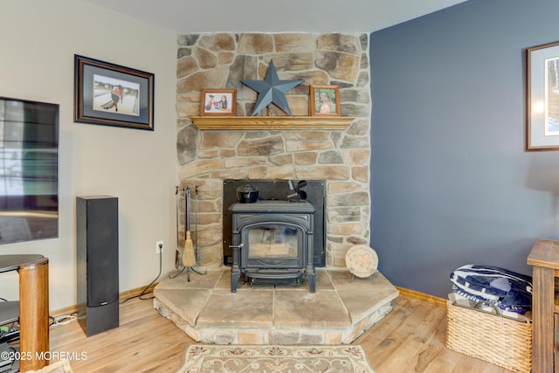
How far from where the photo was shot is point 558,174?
1.96m

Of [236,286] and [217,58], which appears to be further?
[217,58]

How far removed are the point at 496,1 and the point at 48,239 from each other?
386cm

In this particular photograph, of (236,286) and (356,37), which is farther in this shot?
(356,37)

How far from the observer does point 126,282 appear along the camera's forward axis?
8.59 feet

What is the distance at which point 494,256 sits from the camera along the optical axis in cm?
223

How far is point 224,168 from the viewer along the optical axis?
2.91m

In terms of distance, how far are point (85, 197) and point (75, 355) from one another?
1.03 metres

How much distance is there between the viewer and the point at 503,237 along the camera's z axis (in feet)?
7.18

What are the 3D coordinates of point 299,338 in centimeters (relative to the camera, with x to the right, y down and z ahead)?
(13, 102, 193)

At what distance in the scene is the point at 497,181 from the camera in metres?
2.21

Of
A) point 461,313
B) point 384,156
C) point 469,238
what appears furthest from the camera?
point 384,156

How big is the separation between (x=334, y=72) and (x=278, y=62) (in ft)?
1.89

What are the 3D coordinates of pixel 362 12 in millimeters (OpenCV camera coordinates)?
(732, -1524, 2518)

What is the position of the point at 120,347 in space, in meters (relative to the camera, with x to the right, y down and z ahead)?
(-1.05, 1.07, 1.91)

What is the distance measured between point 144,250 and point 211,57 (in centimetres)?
201

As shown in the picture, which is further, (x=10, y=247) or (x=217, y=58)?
(x=217, y=58)

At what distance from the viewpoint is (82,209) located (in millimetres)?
2051

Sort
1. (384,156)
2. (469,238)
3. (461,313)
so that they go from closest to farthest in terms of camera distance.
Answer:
(461,313) < (469,238) < (384,156)

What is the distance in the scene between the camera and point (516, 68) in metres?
2.13

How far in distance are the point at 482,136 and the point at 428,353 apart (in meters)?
1.67

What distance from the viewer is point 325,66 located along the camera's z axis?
9.41 ft

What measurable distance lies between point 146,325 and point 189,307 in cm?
39
